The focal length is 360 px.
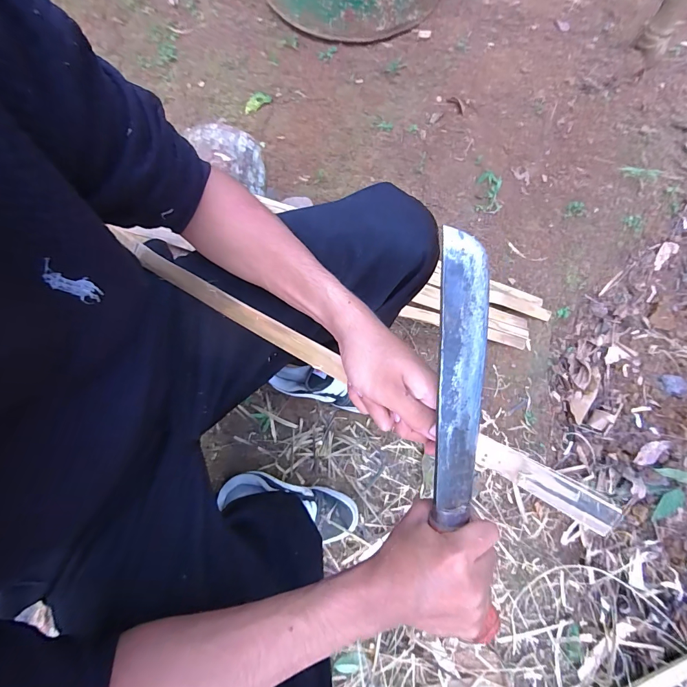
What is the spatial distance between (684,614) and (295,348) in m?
0.986

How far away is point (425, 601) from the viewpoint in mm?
275

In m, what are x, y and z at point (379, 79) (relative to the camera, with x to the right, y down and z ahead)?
(0.107, -0.789, 1.087)

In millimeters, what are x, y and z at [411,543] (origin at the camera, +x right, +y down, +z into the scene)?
(54, 160, 292)

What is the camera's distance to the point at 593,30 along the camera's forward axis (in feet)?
3.618

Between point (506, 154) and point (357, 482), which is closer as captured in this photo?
point (357, 482)

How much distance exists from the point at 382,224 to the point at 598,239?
0.816 m

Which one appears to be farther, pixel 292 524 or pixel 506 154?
pixel 506 154

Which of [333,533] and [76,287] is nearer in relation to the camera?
[76,287]

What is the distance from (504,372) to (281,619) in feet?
2.308

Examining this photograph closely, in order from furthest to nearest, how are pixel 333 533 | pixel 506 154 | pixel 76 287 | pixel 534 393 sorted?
pixel 506 154 > pixel 534 393 > pixel 333 533 > pixel 76 287

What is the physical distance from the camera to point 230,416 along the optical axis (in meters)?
0.804

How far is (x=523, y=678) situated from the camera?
2.226 feet

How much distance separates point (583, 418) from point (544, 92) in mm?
881

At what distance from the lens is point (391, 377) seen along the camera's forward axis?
0.961ft

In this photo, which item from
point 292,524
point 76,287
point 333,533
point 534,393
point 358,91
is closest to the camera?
point 76,287

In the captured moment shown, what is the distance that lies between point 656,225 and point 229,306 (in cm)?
115.3

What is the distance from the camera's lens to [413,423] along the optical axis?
298mm

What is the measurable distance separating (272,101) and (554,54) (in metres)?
0.837

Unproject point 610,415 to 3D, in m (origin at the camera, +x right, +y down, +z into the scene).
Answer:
(0.611, 0.165, 0.833)

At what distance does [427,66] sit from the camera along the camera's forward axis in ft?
3.586

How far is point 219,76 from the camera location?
111.1 centimetres

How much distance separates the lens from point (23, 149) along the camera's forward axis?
0.187 m
